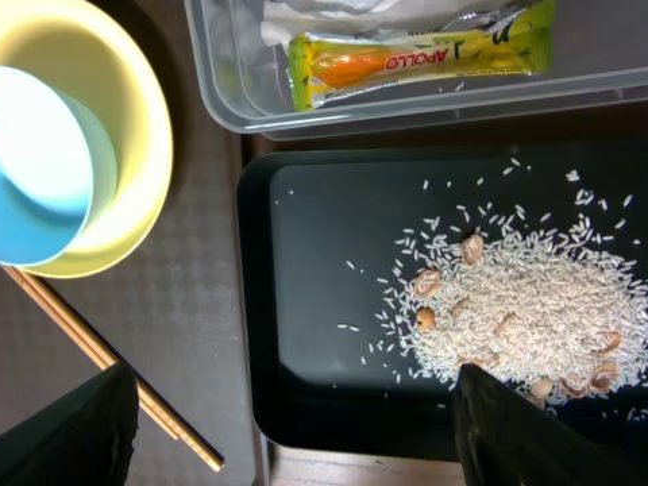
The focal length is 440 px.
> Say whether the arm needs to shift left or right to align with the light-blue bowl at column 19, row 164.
left
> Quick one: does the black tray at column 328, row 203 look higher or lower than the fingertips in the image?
higher
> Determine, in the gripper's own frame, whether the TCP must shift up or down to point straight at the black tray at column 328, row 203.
down
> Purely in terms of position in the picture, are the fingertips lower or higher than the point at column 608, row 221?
lower
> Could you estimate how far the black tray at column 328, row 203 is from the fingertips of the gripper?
19.6 cm
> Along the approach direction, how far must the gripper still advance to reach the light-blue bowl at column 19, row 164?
23.1 cm
